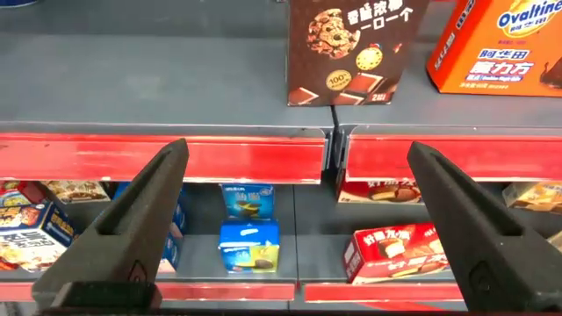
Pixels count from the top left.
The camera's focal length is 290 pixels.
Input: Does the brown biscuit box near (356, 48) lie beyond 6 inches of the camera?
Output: yes
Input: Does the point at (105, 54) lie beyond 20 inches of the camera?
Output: no
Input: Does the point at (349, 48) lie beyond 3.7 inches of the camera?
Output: yes
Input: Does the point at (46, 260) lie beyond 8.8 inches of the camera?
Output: yes
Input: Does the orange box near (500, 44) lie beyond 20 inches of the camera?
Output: no
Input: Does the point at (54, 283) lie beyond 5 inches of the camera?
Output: no
